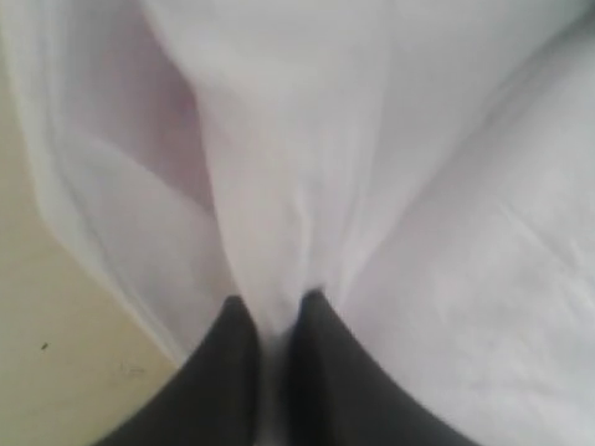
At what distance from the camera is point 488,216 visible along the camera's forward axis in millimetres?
197

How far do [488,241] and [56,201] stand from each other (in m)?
0.133

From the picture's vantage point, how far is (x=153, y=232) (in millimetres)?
180

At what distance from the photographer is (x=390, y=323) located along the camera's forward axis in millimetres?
188

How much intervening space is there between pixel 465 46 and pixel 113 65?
0.355 feet

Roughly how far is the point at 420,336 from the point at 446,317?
0.033 feet

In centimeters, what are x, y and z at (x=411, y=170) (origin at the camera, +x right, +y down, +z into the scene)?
(3.6, -1.7, 19.5)

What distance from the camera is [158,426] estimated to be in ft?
0.258

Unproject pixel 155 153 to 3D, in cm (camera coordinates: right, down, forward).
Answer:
(-4.2, -2.1, 18.2)

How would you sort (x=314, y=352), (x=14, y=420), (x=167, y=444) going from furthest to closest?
(x=14, y=420) → (x=314, y=352) → (x=167, y=444)

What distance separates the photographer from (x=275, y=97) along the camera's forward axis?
186 millimetres

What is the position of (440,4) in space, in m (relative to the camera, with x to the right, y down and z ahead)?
(0.043, -0.067, 0.189)

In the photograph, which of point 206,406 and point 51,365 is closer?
point 206,406

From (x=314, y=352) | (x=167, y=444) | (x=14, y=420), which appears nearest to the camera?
(x=167, y=444)

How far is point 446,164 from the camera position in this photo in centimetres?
20.0

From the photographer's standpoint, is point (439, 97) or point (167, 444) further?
point (439, 97)

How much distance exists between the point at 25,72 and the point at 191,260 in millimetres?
75

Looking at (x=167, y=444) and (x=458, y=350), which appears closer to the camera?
(x=167, y=444)

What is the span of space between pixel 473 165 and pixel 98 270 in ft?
0.398

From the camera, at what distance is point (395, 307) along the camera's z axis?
189mm

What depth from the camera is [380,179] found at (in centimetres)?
19.2

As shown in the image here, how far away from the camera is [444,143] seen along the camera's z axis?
198mm
